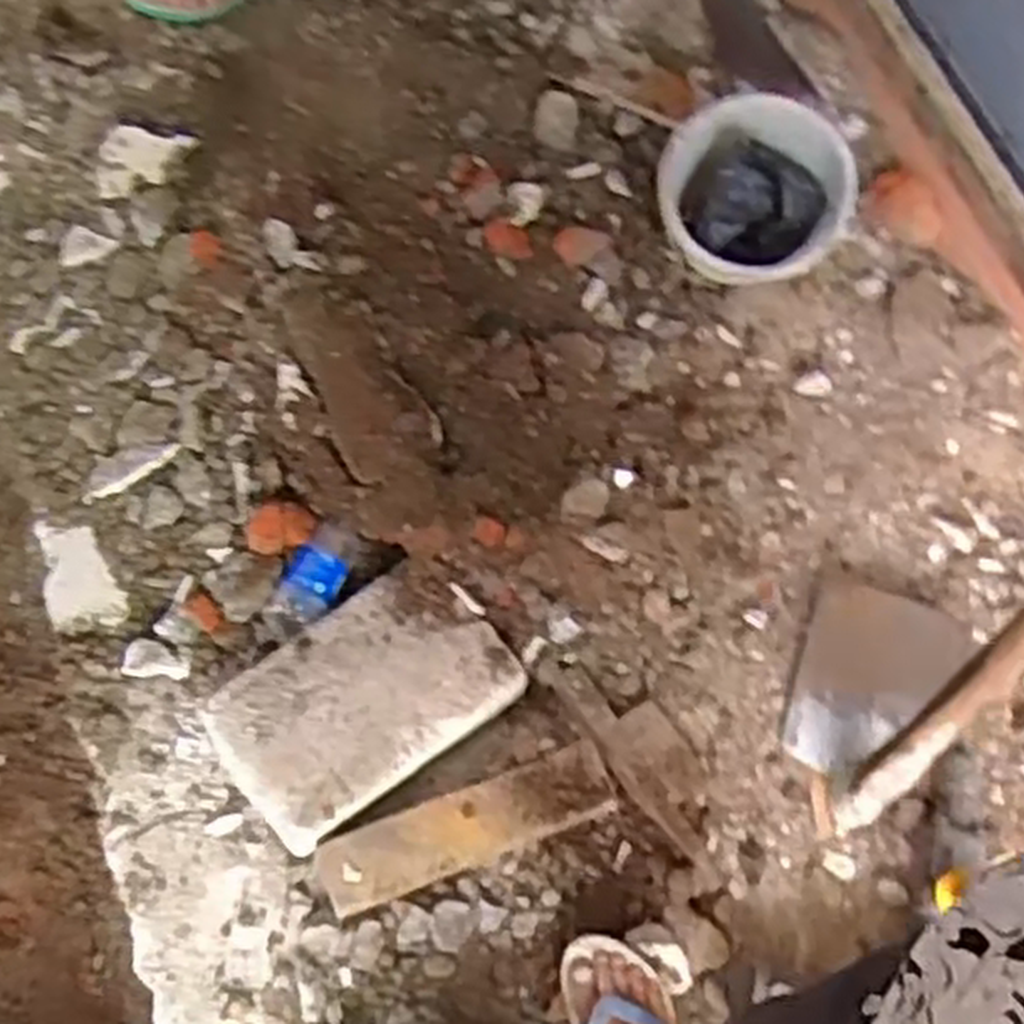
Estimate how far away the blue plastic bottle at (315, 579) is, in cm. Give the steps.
Edges: (340, 524), (296, 622)
Actual span ≈ 13.0 cm
Apparent span = sqrt((340 - 296)^2 + (622 - 524)^2) = 107 px
Focal length ≈ 1180 px
Distance = focal length * actual span / apparent span = 1180 * 13.0 / 107 = 143.4 cm
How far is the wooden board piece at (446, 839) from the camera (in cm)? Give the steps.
Edges: (320, 887), (608, 772)
Actual span ≈ 33.9 cm
Apparent span = sqrt((608 - 320)^2 + (887 - 772)^2) = 310 px
Distance = focal length * actual span / apparent span = 1180 * 33.9 / 310 = 129.0 cm
